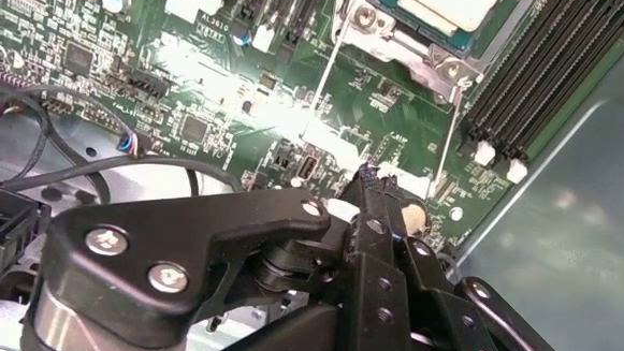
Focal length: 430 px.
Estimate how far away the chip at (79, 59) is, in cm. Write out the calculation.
Physical span ≈ 1.2 cm
Endpoints: (65, 56), (92, 63)
Span in pixels = √((92 - 65)² + (63 - 56)²) = 28 px
Distance from the camera = focal length · physical span / span in pixels = 430 · 1.2 / 28 = 18.4 cm
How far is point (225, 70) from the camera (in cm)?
19.9
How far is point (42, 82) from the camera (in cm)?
20.1
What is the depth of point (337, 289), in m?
0.097
